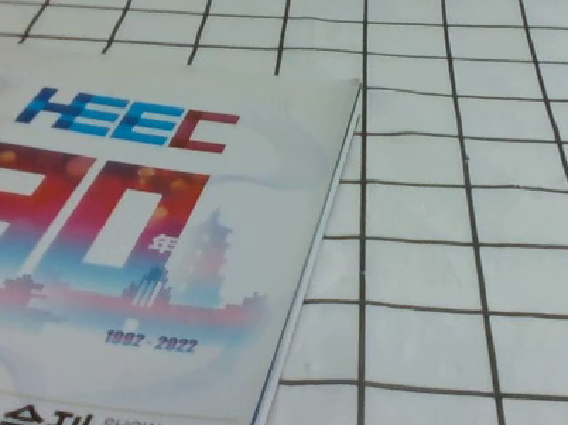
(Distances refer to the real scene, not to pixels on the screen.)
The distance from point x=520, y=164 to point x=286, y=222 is 12.5 centimeters.
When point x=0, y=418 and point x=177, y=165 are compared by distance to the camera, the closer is point x=0, y=418.
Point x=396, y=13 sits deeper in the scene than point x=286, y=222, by 16.7 centimeters.
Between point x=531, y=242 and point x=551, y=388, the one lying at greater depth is point x=531, y=242.
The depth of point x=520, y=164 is 40.2 centimeters.
